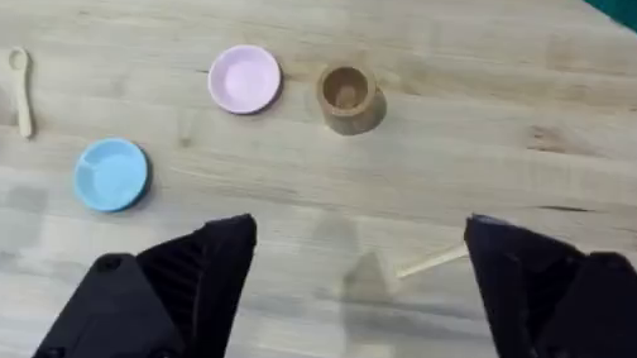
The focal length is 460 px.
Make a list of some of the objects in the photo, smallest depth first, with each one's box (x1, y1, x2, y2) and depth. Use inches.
wooden stick: [397, 243, 469, 280]; 18.1 in
wooden cup: [317, 63, 387, 135]; 18.8 in
blue bowl: [75, 138, 149, 213]; 19.6 in
pink bowl: [207, 46, 282, 114]; 20.0 in
wooden spoon: [9, 47, 34, 138]; 20.9 in

